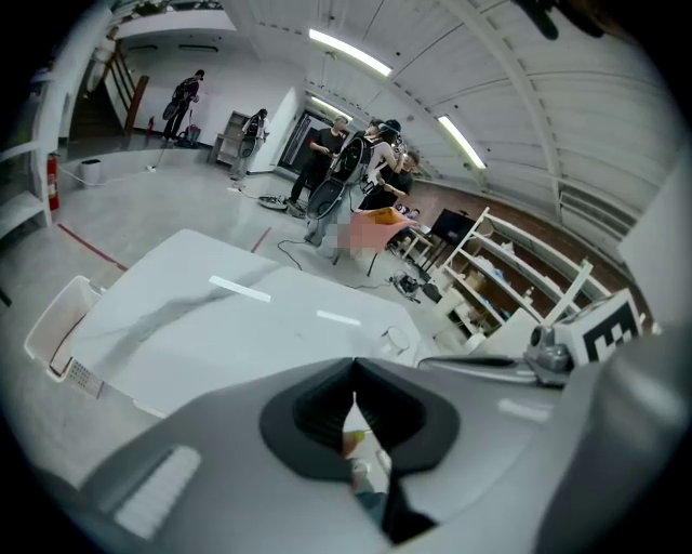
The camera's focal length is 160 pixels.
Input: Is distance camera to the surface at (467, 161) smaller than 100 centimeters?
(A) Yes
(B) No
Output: B
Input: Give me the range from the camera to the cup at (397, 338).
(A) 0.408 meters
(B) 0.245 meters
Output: A
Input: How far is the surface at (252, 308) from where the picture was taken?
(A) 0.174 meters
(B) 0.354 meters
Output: B
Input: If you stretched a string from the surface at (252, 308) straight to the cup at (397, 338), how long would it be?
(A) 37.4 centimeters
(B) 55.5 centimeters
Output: A
